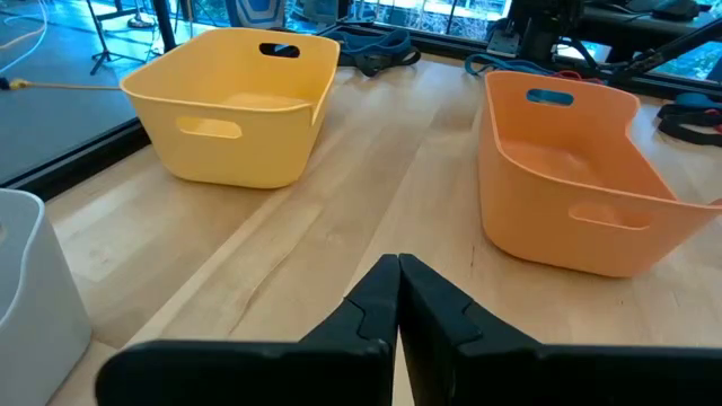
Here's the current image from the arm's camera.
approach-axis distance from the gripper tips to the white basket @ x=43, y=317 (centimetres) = 2.4
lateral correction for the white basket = left
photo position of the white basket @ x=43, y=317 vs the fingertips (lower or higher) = lower
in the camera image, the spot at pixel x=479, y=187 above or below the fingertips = above
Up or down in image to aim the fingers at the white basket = down
